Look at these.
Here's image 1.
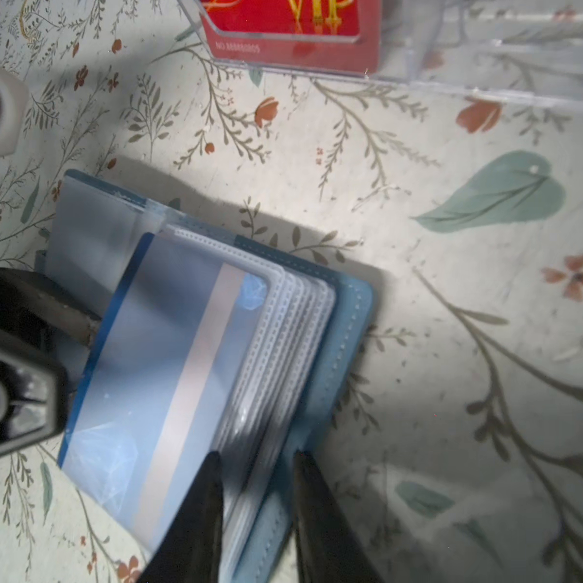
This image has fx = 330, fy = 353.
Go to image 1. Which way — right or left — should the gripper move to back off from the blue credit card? right
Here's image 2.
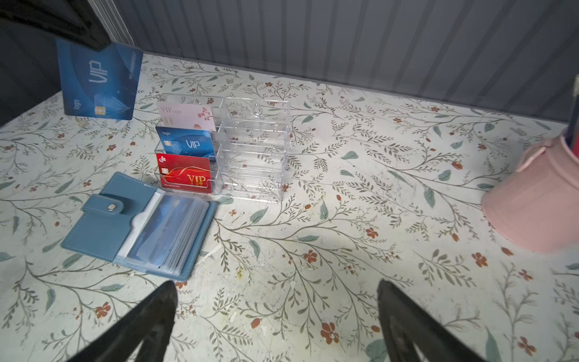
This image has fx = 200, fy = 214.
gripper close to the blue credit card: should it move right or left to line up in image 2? left
